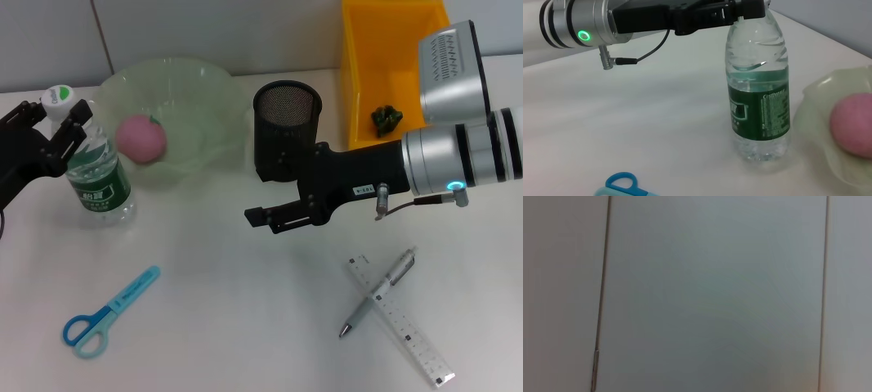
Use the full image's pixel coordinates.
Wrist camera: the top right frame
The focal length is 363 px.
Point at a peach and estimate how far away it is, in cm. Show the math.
Location: (852, 123)
Edges: (850, 96), (850, 153)
Span in the image = 153 - 96 = 57 px
Physical span ≈ 5.7 cm
Distance = focal length · physical span / span in the image = 363 · 5.7 / 57 = 36.3 cm
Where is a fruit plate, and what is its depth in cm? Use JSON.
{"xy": [824, 106], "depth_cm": 39.9}
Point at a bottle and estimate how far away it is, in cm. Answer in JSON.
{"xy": [757, 88], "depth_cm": 33.0}
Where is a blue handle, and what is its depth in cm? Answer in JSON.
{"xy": [622, 185], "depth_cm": 38.7}
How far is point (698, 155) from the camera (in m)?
0.413
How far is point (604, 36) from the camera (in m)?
0.355
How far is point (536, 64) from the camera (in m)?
0.729
